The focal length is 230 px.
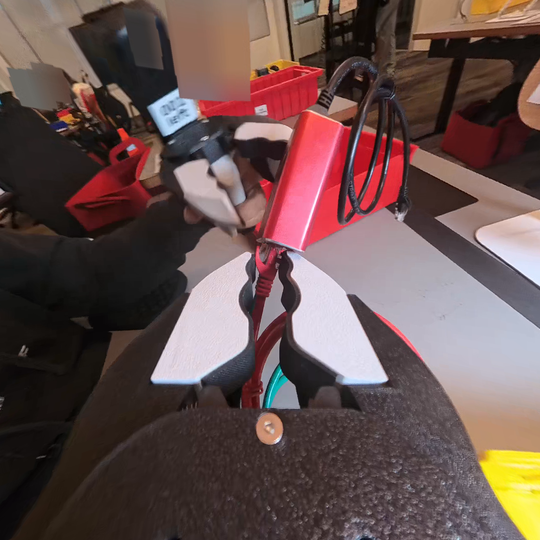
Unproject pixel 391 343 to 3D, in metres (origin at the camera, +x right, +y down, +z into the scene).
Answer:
(0.040, 0.024, 0.073)

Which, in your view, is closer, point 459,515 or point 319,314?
point 459,515

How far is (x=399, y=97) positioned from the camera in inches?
111.50

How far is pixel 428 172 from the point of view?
49.3 centimetres

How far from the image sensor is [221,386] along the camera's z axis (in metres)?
0.068

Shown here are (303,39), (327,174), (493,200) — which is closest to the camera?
(327,174)

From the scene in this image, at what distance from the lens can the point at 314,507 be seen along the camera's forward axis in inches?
1.55

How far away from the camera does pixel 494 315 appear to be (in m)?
0.274

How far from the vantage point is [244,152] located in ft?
0.635

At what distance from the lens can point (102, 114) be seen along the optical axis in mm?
3374

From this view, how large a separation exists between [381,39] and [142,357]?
4210 mm

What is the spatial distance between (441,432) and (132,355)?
8.4 centimetres

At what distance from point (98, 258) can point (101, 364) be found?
16.6 cm

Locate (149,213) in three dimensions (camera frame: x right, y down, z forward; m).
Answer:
(-0.179, -0.084, 0.337)

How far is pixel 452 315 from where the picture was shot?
28.5cm

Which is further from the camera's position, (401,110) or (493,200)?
(493,200)

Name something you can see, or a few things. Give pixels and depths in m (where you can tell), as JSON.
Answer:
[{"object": "red switch", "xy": [304, 181], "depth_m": 0.109}, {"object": "red cord", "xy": [264, 280]}, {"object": "grey worktop", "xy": [438, 292], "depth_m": 0.309}, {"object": "black cord", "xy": [377, 140]}]
